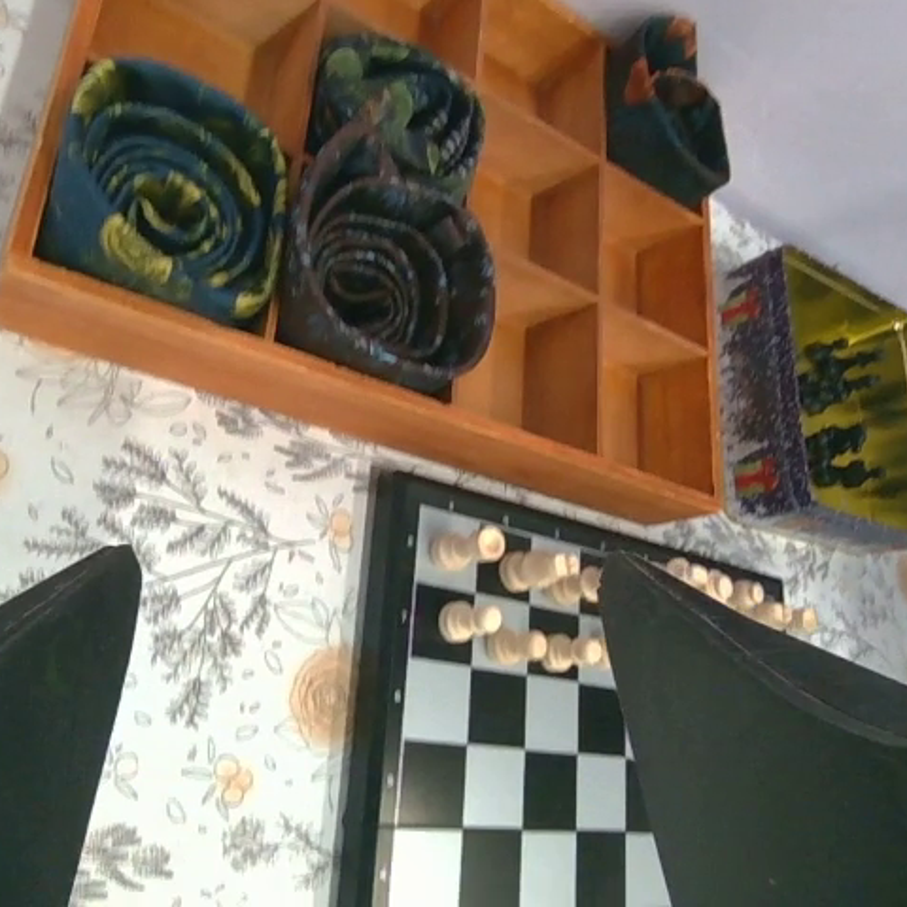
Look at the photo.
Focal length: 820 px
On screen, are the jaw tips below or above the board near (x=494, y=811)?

Above.

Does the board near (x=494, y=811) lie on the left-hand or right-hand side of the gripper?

Right.

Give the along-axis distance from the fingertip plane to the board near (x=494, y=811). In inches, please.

0.9 inches.

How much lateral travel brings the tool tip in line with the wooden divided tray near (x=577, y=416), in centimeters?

Right 9.4 centimeters.

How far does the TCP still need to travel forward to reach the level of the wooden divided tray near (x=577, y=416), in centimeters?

18.3 centimeters.

